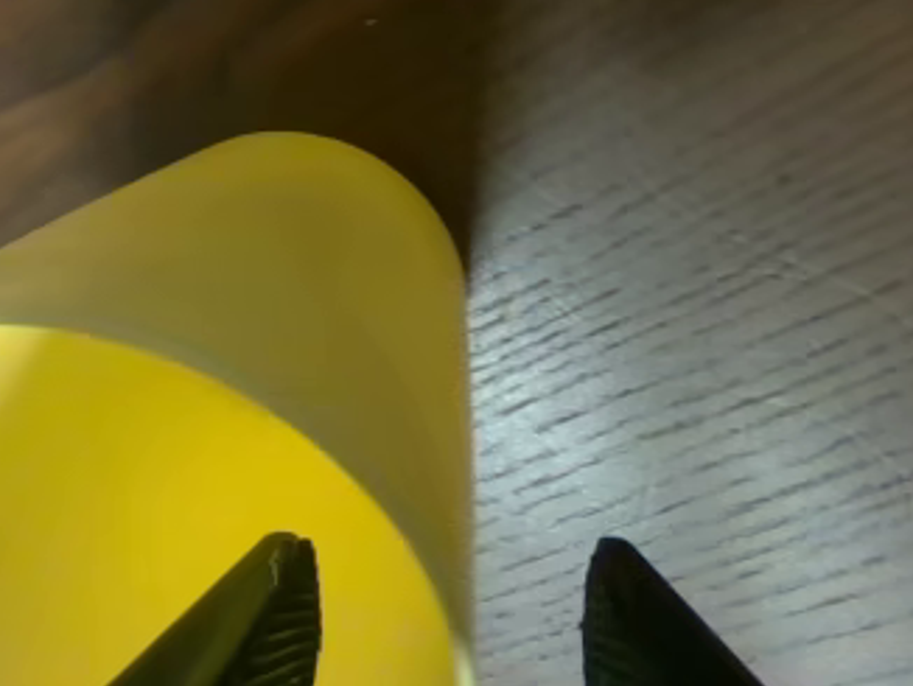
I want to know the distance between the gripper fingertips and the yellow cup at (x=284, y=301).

36mm from the fingertips.

